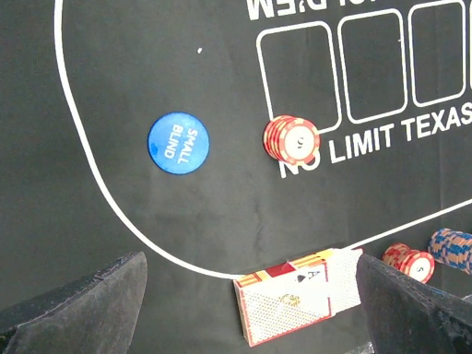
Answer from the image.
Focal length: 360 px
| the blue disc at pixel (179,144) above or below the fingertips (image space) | above |
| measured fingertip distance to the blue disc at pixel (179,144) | 17.2 cm |
